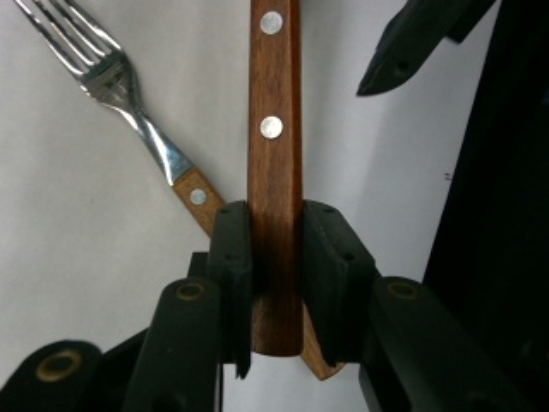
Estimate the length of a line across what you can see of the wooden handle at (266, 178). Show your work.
Real span ≈ 1.2 cm
Opposite edges: (247, 178), (301, 178)
Span in pixels = 301 - 247 = 54 px
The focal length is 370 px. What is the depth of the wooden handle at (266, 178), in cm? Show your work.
Depth = focal length × real span / span in pixels = 370 × 1.2 / 54 = 8.2 cm
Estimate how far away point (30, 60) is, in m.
0.166
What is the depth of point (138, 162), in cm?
16.1
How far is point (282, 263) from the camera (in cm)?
8.7
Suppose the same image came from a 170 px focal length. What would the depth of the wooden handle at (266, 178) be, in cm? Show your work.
Depth = focal length × real span / span in pixels = 170 × 1.2 / 54 = 3.8 cm
